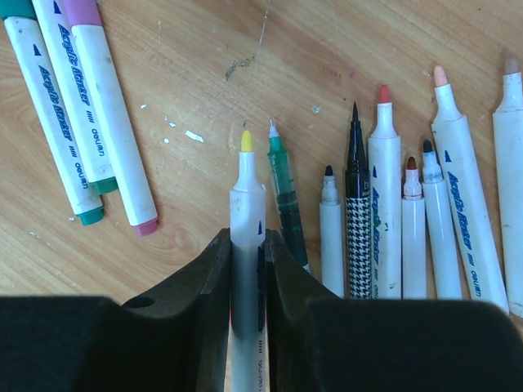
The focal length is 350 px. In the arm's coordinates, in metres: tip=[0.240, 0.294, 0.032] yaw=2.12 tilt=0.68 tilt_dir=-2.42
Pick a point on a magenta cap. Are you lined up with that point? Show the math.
Magenta cap: pixel (87, 16)
Spot straight below the gripper: (249, 240)
Offset right in the image ~ -0.067 m
Offset up in the image ~ 0.091 m
Image right, in the arm's axes = (cos(yaw), sin(yaw)) = (cos(2.12), sin(2.12)) = (-0.522, 0.853)
Image up, in the arm's axes = (-sin(yaw), cos(yaw)) = (-0.853, -0.522)
Move = offset right * image right + offset up * image up = -0.067 * (-0.522, 0.853) + 0.091 * (-0.853, -0.522) = (-0.043, -0.105) m
Goal = tip + move = (0.240, 0.294) + (-0.043, -0.105) = (0.197, 0.189) m
Distance to move = sqrt((-0.043)**2 + (-0.105)**2) = 0.113 m
Lined up (within 0.02 m)? 0.113 >= 0.02, so no
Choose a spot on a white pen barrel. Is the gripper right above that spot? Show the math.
White pen barrel: pixel (513, 124)
Spot straight below the gripper: (249, 240)
Offset right in the image ~ 0.099 m
Offset up in the image ~ 0.049 m
Image right, in the arm's axes = (cos(yaw), sin(yaw)) = (cos(2.12), sin(2.12)) = (-0.522, 0.853)
Image up, in the arm's axes = (-sin(yaw), cos(yaw)) = (-0.853, -0.522)
Move = offset right * image right + offset up * image up = 0.099 * (-0.522, 0.853) + 0.049 * (-0.853, -0.522) = (-0.093, 0.059) m
Goal = tip + move = (0.240, 0.294) + (-0.093, 0.059) = (0.147, 0.353) m
Distance to move = sqrt((-0.093)**2 + 0.059**2) = 0.110 m
Lined up (within 0.02 m)? 0.110 >= 0.02, so no
